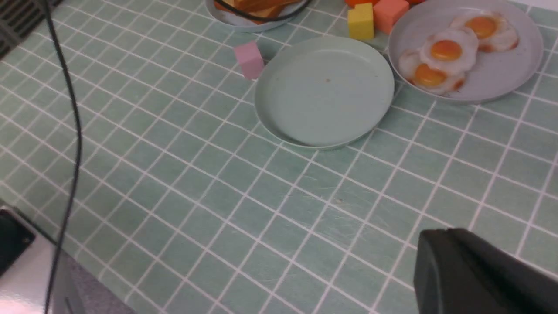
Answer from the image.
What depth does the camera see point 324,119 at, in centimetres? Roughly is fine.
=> 53
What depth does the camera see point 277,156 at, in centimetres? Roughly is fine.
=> 53
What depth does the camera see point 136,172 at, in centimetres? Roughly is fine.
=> 56
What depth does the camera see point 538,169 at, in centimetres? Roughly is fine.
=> 44
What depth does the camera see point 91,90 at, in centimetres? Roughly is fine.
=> 67
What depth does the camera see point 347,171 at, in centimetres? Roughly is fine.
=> 49
